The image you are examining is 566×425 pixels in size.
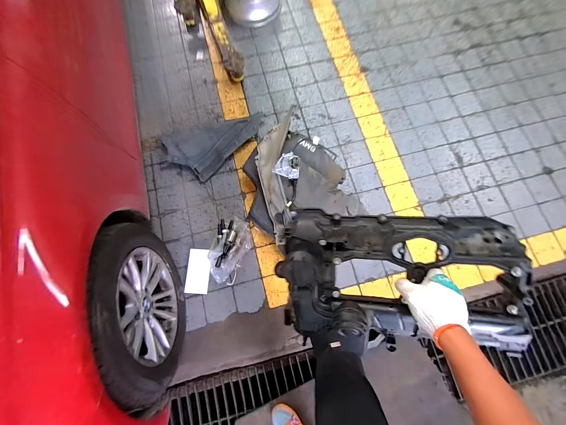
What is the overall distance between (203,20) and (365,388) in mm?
2019

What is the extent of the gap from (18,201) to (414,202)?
1503mm

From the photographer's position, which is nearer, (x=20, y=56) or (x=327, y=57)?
(x=20, y=56)

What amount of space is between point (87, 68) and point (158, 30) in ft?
2.711

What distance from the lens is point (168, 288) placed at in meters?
1.180

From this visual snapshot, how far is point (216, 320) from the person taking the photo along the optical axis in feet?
4.063

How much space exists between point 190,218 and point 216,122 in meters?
0.551

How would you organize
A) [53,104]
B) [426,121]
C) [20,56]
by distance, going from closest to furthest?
[20,56] < [53,104] < [426,121]

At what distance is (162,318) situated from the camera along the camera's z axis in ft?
3.626

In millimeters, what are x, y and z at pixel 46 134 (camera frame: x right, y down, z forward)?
(-687, -227, 756)

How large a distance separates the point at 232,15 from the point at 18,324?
1815 millimetres

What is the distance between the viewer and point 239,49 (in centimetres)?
159.8

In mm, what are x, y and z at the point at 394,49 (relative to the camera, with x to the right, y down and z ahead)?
(678, -986, 1579)

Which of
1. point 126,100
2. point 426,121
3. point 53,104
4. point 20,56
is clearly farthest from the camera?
point 426,121

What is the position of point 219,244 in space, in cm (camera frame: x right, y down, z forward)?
(-29.4, 15.0, 120.8)

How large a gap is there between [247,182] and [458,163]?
1.133 meters

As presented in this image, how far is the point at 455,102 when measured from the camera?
57.68 inches

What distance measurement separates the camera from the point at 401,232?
51.6cm

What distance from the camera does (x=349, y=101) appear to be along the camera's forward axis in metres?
1.511

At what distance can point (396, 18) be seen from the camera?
1.619m

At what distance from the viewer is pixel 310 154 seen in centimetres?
131.9

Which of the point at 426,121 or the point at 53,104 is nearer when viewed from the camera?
the point at 53,104

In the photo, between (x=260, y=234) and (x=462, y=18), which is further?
(x=462, y=18)
